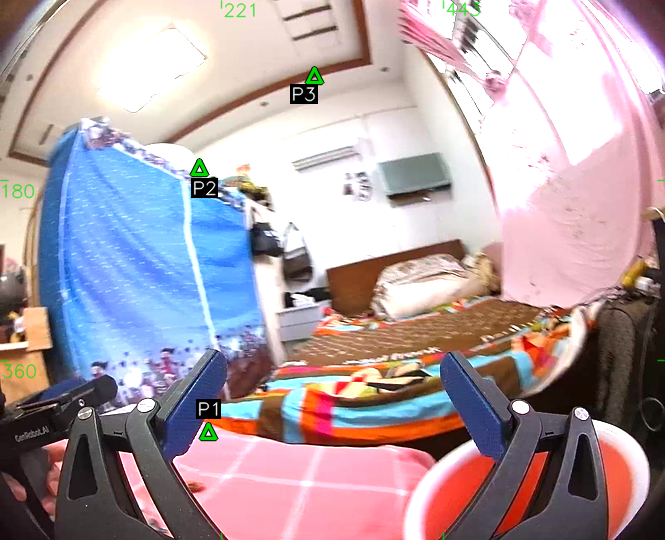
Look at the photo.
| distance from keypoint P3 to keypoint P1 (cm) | 328 |
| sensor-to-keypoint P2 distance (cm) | 313 |
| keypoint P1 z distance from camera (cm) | 35 |
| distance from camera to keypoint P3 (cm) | 231 |
